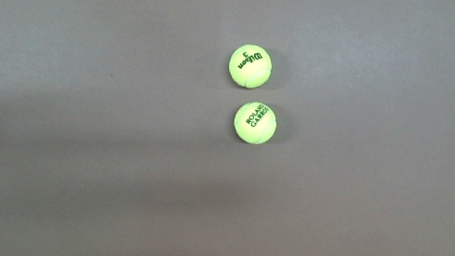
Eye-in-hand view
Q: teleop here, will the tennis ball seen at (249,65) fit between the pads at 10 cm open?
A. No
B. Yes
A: B
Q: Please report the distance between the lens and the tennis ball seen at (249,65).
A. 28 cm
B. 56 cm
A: B
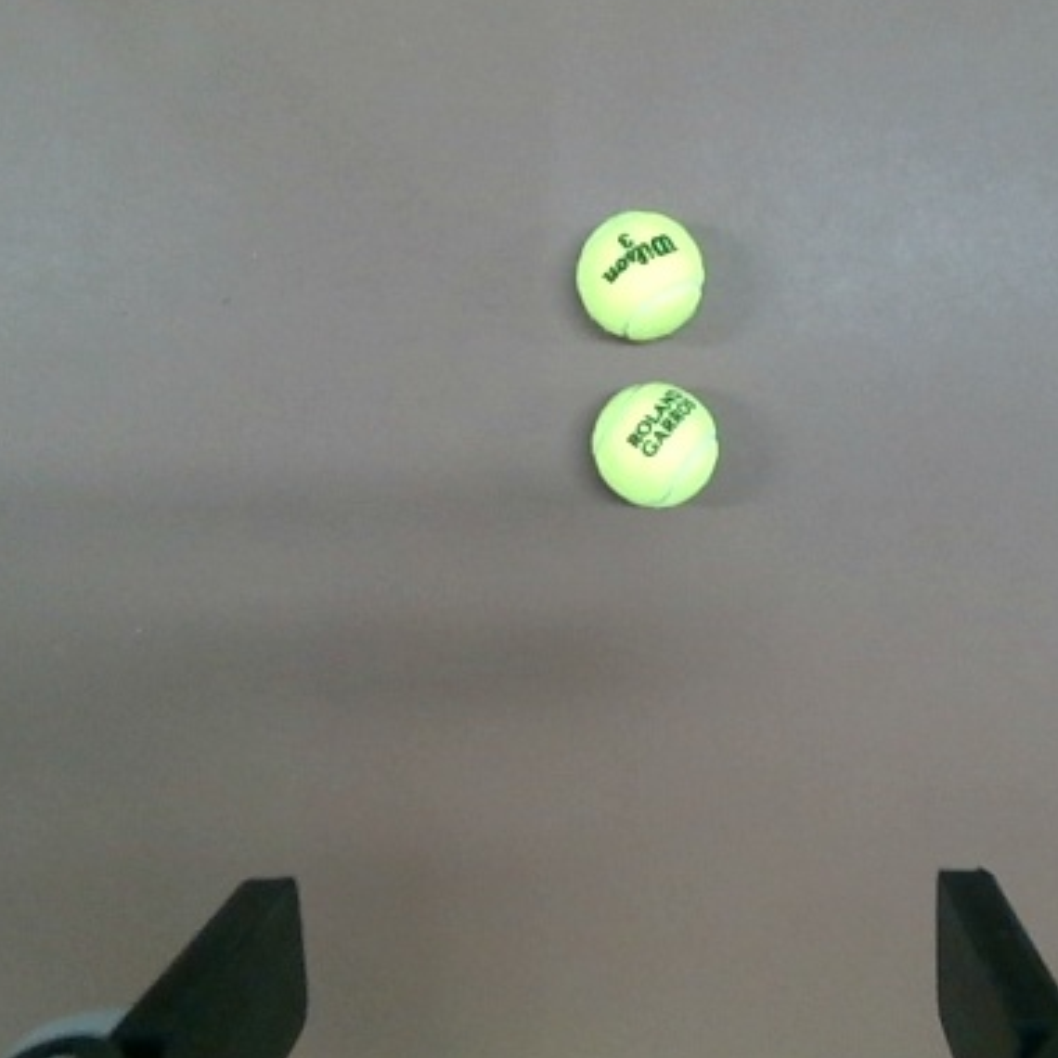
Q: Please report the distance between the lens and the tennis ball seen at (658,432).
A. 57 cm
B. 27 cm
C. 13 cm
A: A
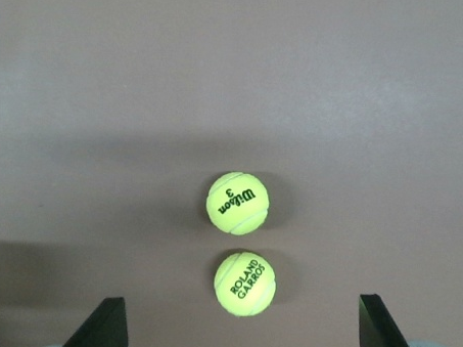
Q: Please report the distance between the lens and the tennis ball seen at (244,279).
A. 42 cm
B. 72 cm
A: A
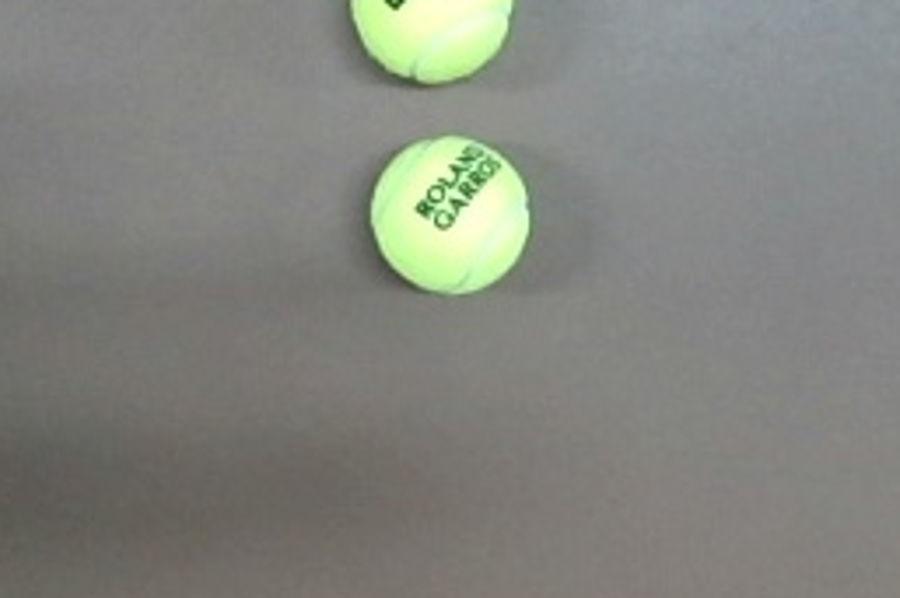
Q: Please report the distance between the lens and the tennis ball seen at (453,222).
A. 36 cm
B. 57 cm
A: B
